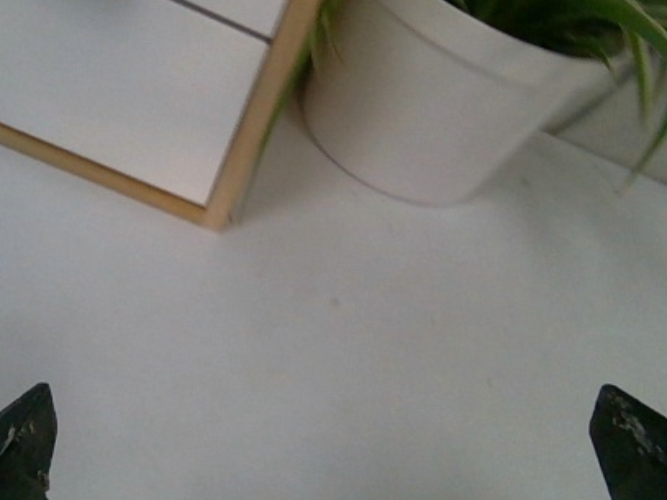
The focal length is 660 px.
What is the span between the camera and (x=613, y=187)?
1.941 ft

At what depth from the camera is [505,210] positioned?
49.6 cm

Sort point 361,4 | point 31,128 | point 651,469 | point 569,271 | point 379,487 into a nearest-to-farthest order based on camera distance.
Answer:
1. point 651,469
2. point 379,487
3. point 31,128
4. point 361,4
5. point 569,271

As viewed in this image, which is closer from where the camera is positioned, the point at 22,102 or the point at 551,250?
the point at 22,102

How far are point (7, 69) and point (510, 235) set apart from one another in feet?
1.114

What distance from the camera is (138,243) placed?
327 millimetres

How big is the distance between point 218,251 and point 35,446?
264mm

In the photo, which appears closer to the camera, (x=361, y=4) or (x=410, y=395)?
(x=410, y=395)

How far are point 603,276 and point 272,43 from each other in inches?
12.74

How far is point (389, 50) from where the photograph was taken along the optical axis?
37.2 cm

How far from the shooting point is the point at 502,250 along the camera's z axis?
1.503ft

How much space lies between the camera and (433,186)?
44.1cm

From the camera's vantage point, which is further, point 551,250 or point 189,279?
point 551,250

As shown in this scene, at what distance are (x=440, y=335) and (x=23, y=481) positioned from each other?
0.309 m

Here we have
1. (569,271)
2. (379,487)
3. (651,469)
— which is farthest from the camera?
(569,271)

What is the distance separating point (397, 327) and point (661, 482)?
0.275 m

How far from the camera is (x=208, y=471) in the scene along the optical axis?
26.1 centimetres

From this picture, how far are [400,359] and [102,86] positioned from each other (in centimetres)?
20.3

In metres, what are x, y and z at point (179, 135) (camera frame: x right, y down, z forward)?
(-0.074, -0.055, 0.309)

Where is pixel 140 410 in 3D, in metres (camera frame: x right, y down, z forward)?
(-0.081, 0.067, 0.266)

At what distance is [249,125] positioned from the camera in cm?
29.9

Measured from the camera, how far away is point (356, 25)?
381mm

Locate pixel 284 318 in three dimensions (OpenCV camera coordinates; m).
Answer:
(-0.026, 0.035, 0.334)
